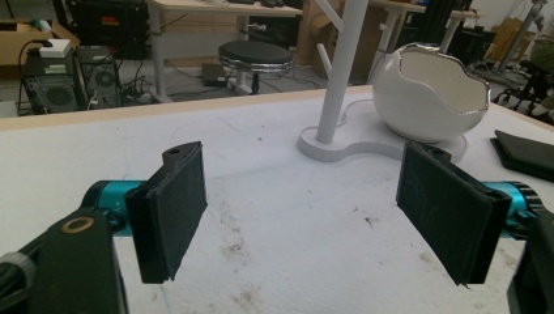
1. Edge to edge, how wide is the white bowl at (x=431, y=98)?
12.8 cm.
